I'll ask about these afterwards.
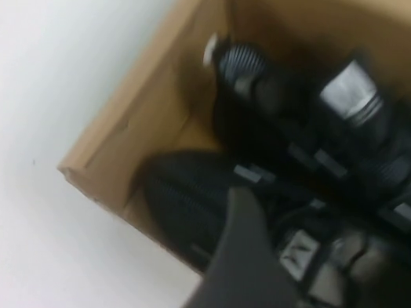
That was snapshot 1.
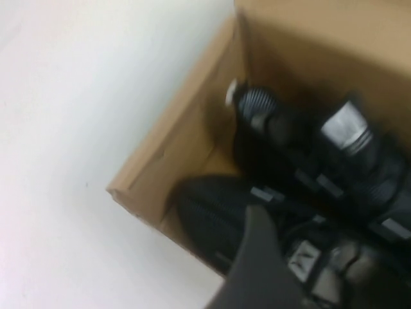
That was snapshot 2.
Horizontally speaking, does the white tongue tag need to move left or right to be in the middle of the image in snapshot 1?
left

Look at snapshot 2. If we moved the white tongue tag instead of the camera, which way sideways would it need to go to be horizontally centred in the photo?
left

